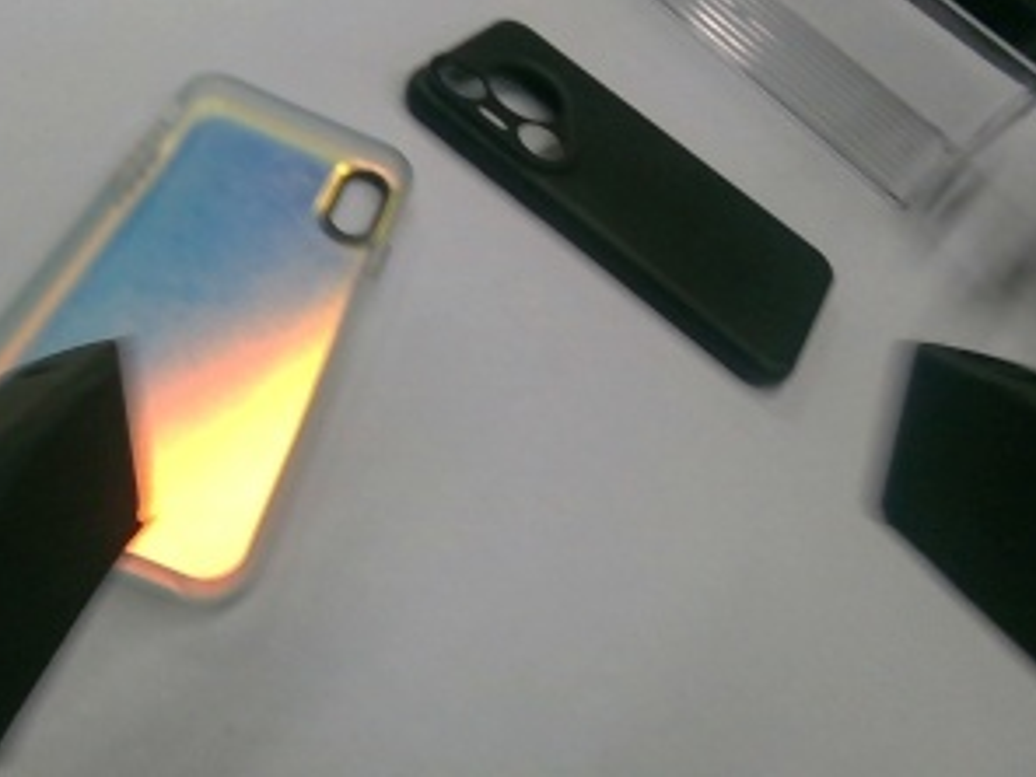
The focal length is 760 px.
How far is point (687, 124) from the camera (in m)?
0.32
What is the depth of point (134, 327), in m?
0.19
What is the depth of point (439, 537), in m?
0.18
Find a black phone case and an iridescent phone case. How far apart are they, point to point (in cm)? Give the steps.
Black phone case: pixel (701, 253), depth ≈ 26.2 cm
Iridescent phone case: pixel (211, 260), depth ≈ 20.5 cm
Gap in the image plane ≈ 15.4 cm
Depth gap = 26.2 - 20.5 = 5.7 cm
Distance = √(gap in the image plane² + depth gap²) = √(15.4² + 5.7²) = 16.4 cm
